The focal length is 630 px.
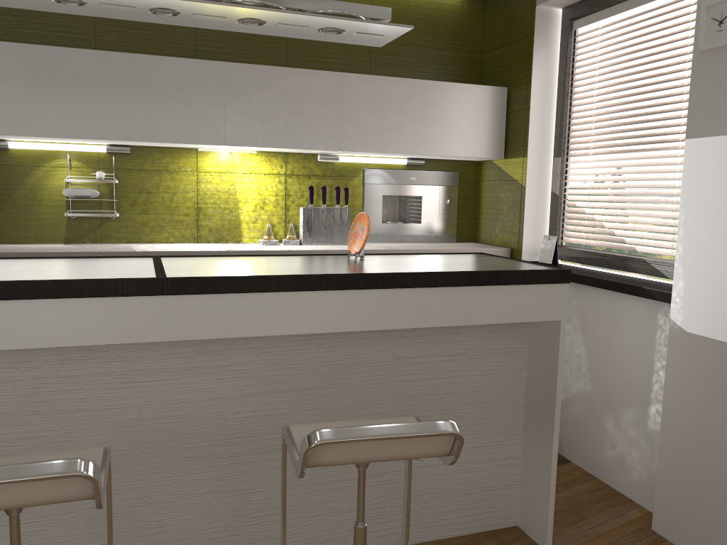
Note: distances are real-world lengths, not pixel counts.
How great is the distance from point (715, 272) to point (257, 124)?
7.50 ft

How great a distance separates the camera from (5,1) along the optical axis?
2032 mm

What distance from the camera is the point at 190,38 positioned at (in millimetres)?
3521

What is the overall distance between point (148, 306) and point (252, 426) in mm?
632

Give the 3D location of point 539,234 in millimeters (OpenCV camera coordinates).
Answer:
(1059, -229, 3793)

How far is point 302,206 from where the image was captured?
152 inches

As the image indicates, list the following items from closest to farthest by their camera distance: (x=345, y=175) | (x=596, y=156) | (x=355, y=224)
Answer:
(x=355, y=224)
(x=345, y=175)
(x=596, y=156)

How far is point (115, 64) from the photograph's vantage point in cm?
311

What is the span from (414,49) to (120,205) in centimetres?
202

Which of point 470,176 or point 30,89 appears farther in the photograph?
point 470,176

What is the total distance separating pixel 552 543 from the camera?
8.42ft

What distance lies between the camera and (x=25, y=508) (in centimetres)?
203

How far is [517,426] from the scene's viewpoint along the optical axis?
2.64 meters

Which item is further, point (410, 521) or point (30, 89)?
point (30, 89)

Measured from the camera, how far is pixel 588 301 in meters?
3.22

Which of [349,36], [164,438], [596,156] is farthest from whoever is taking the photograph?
[596,156]

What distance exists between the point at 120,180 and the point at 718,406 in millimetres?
3083

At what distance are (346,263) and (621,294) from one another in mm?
1425

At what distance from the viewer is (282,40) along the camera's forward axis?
3.69 metres

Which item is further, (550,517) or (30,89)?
(30,89)

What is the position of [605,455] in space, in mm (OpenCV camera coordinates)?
(1201, 909, 3118)

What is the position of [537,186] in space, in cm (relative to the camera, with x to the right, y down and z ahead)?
(104, -51, 375)

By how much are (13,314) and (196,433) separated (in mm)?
731
